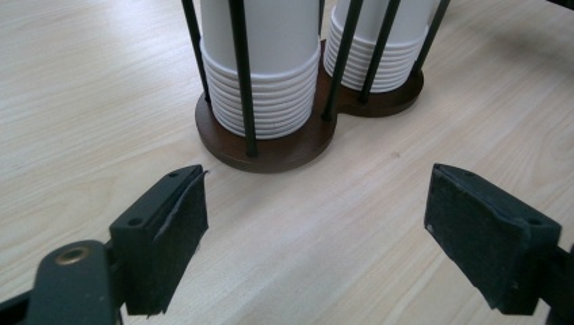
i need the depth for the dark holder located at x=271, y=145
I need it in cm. Maybe 20.1 cm.
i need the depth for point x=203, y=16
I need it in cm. Maybe 15.8 cm.
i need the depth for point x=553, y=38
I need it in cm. Maybe 33.9 cm.
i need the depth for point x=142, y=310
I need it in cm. Maybe 6.7 cm.
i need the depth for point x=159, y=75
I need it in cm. Maybe 25.9 cm.
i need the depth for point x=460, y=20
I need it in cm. Maybe 35.3 cm.
